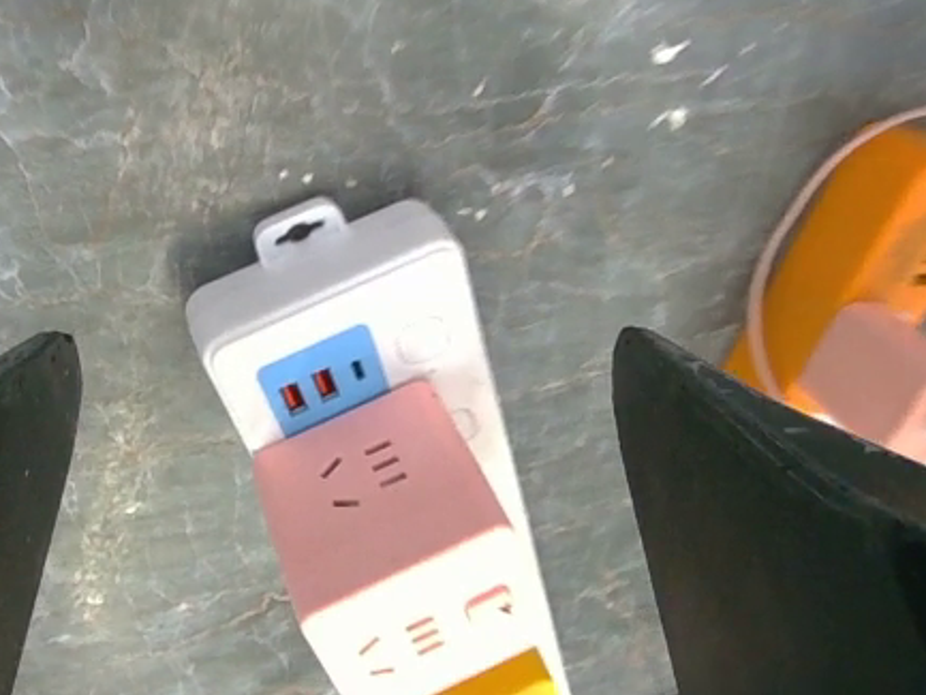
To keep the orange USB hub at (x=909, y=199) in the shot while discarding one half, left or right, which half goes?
left
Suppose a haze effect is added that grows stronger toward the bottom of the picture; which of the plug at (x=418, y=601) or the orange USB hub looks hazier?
the plug
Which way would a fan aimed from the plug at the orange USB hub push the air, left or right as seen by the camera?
right
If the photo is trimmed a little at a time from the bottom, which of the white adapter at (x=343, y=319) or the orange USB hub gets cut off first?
the white adapter
